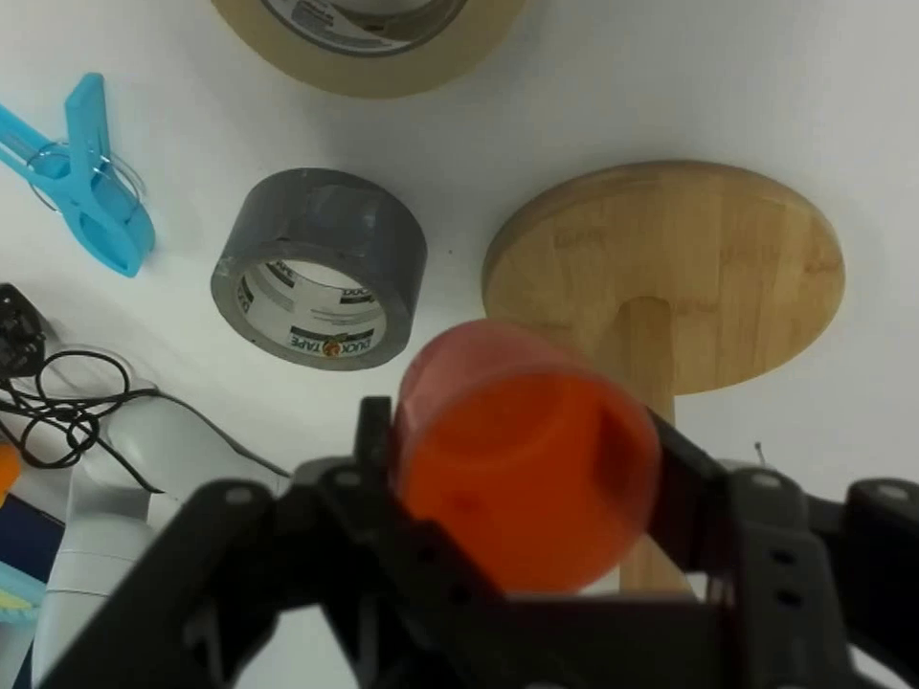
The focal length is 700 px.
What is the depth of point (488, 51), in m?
0.243
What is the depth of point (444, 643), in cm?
7.9
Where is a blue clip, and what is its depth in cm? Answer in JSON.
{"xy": [86, 183], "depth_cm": 34.2}
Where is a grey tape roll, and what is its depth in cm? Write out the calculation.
Position in the image: (326, 219)
Edges: (230, 232), (416, 306)
Apparent span = √((416 - 230)² + (306 - 232)²) = 200 px
Physical span ≈ 9.4 cm
Depth = focal length · physical span / apparent span = 700 · 9.4 / 200 = 32.9 cm
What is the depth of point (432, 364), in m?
0.159
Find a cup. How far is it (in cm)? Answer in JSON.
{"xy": [530, 479], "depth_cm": 17.0}
